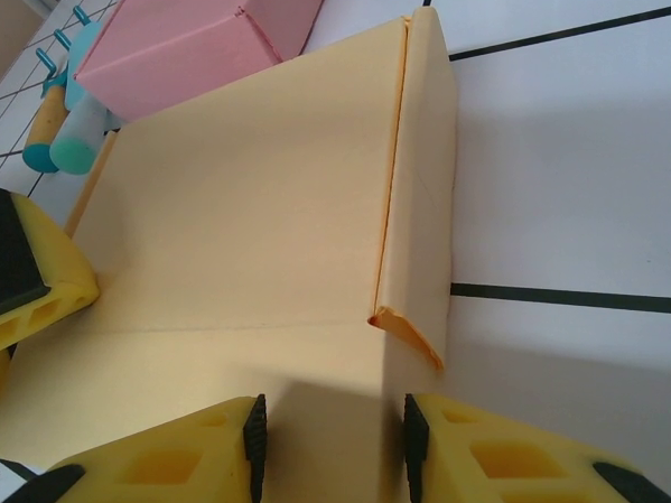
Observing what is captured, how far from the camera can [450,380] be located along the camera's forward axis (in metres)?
0.120

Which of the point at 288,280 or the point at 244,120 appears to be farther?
the point at 244,120

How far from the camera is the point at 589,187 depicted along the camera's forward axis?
12.7 cm

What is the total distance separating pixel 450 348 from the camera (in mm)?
124

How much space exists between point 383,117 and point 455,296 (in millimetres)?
56

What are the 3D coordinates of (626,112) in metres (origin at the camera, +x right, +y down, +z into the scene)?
(0.087, -0.041, 0.132)

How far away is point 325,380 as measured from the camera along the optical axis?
97mm

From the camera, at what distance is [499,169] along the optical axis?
0.144m

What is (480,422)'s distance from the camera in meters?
0.075

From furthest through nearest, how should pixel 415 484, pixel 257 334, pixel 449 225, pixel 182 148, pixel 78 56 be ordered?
1. pixel 78 56
2. pixel 182 148
3. pixel 449 225
4. pixel 257 334
5. pixel 415 484

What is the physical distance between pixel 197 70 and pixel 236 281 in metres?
0.161

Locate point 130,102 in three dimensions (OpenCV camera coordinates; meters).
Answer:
(-0.132, -0.096, 0.281)

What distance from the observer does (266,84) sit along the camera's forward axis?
164 mm

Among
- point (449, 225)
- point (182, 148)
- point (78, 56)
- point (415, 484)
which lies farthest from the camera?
point (78, 56)

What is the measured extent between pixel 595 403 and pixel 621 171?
0.065 meters

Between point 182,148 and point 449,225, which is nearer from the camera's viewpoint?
point 449,225

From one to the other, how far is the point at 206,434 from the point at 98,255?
0.399 ft

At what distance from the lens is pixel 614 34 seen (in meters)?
0.148

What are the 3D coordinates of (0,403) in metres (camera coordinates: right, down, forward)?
(-0.125, 0.057, 0.160)

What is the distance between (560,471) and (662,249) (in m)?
0.077

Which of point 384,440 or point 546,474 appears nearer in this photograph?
point 546,474

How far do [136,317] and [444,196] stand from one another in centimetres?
10.5

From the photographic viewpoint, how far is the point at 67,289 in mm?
124
